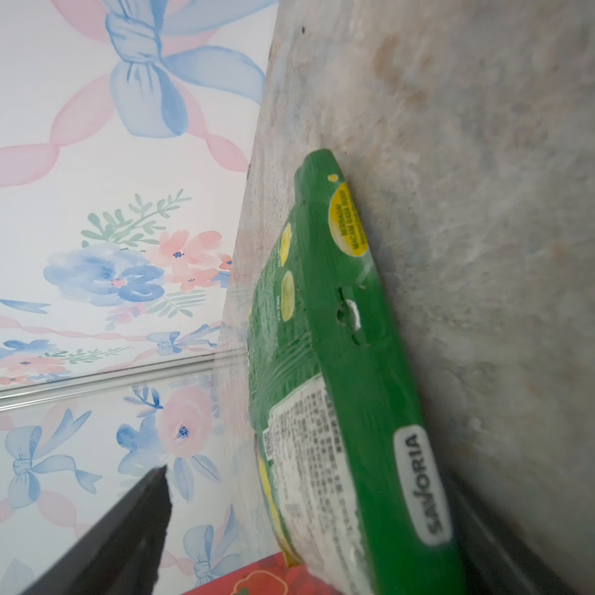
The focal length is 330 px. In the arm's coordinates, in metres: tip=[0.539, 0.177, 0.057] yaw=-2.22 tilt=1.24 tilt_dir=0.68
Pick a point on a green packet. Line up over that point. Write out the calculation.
Green packet: pixel (357, 505)
Spot straight below the gripper: (317, 482)
Error right in the picture ≈ 0.014 m
Error up in the picture ≈ 0.004 m
Picture right, in the arm's axes = (cos(yaw), sin(yaw)) = (cos(-2.22), sin(-2.22)) = (-0.605, -0.797)
Picture up, in the arm's axes = (-sin(yaw), cos(yaw)) = (0.797, -0.605)
Move = error right × picture right + error up × picture up = 0.014 × (-0.605, -0.797) + 0.004 × (0.797, -0.605) = (-0.005, -0.014) m
New position = tip + move = (0.539, 0.177) + (-0.005, -0.014) = (0.534, 0.163) m
Distance to move = √((-0.005)² + (-0.014)²) = 0.015 m
Already lined up (within 0.02 m)? 0.015 < 0.02, so yes
